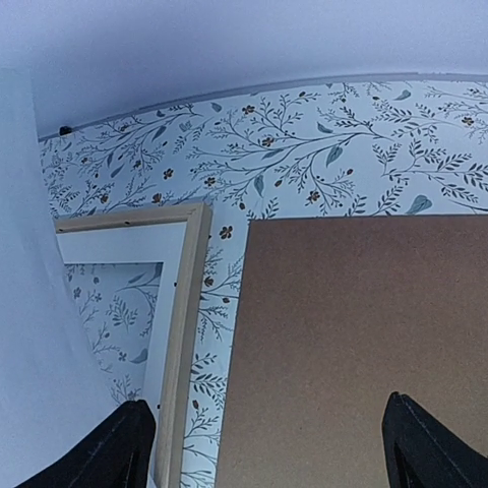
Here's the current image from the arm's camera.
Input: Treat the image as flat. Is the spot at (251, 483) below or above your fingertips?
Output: below
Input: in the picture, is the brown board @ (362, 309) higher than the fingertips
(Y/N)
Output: Y
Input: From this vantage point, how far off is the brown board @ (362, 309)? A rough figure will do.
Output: 315 mm
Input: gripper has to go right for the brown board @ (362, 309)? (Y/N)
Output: Y
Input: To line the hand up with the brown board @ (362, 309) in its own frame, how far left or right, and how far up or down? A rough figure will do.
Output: right by 95 mm and down by 105 mm
